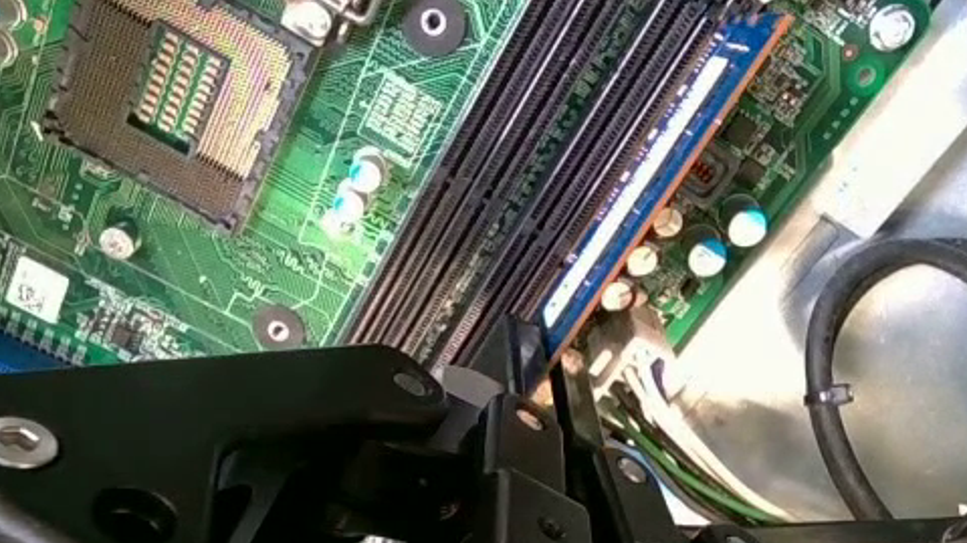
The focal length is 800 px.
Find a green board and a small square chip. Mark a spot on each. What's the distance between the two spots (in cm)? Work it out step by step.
Green board: at (35, 204), depth ~ 17.1 cm
Small square chip: at (178, 89), depth ~ 15.7 cm
Offset in the image plane ~ 4.1 cm
Depth offset = 17.1 - 15.7 = 1.4 cm
Straight-line distance = sqrt(offset in the image plane**2 + depth offset**2) = sqrt(4.1**2 + 1.4**2) = 4.3 cm
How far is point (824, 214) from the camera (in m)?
0.175
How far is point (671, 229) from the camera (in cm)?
15.8
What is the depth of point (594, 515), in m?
0.113
